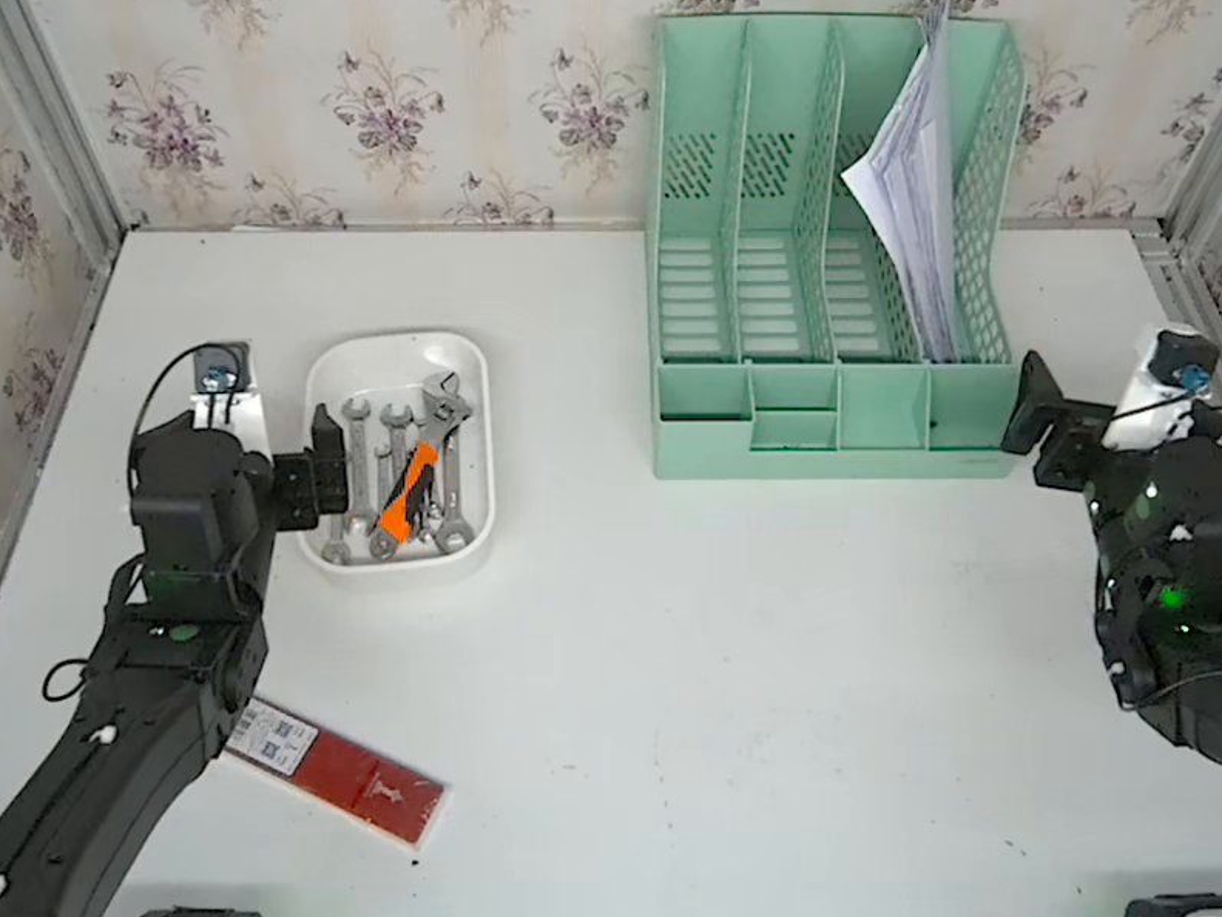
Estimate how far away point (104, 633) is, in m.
0.642
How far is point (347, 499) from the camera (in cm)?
79.9
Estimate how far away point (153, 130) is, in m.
1.165
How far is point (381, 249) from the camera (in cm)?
123.2
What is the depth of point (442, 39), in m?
1.094
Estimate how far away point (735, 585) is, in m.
0.968
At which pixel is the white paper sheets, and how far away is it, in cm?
(901, 170), 90.9 cm
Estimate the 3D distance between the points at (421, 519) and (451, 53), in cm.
45.5
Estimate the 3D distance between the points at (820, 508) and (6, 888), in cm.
71.8
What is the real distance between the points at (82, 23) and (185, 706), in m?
0.746
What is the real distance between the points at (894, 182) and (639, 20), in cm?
32.9
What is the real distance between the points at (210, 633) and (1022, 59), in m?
0.914
